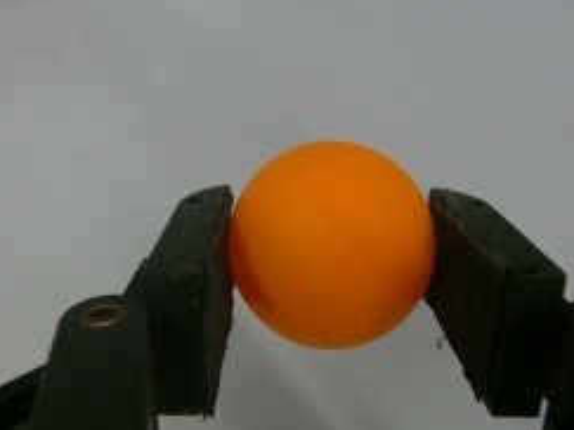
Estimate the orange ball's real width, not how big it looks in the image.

Approximately 36 mm.

